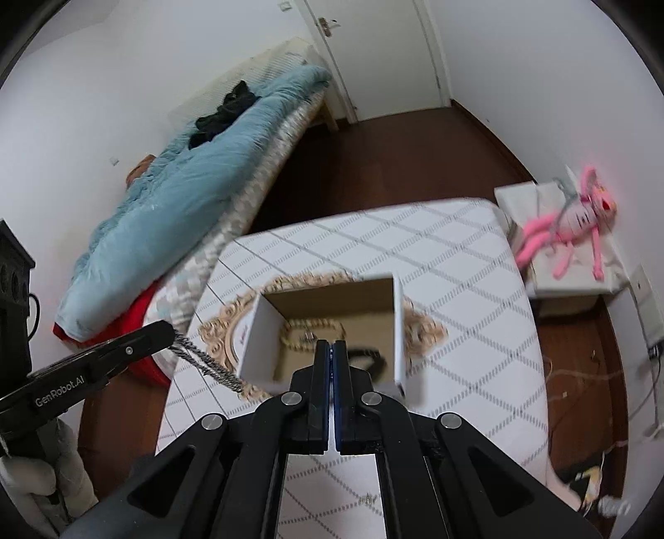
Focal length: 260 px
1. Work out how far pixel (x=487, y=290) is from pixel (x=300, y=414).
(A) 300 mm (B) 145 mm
(A) 300 mm
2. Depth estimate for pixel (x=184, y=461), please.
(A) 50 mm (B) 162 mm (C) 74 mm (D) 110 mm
(A) 50 mm
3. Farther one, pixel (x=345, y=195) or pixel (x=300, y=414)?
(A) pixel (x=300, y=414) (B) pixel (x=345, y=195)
(B) pixel (x=345, y=195)
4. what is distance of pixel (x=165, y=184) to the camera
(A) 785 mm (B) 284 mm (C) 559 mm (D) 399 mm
(C) 559 mm
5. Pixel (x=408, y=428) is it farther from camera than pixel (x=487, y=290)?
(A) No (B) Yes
(A) No
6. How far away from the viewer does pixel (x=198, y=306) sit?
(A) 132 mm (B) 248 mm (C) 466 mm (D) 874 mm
(C) 466 mm
